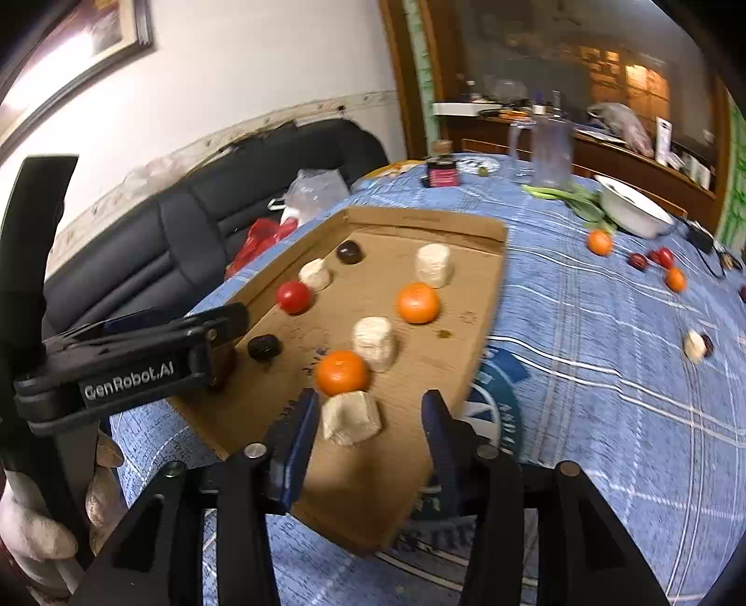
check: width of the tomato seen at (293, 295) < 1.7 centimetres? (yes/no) no
